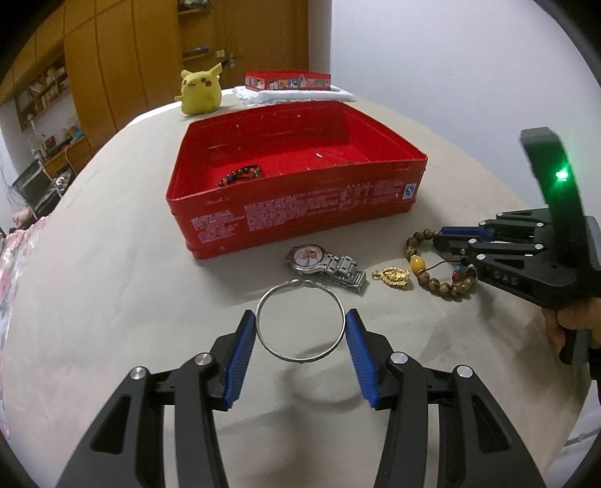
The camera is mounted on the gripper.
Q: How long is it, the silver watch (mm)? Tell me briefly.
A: close to 67 mm
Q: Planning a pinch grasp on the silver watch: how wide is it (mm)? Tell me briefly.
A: 22 mm wide.
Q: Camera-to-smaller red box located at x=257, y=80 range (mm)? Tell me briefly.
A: About 582 mm.
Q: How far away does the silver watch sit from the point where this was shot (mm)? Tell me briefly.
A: About 188 mm from the camera.
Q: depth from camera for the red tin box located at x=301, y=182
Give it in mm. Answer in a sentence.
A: Its depth is about 172 mm.
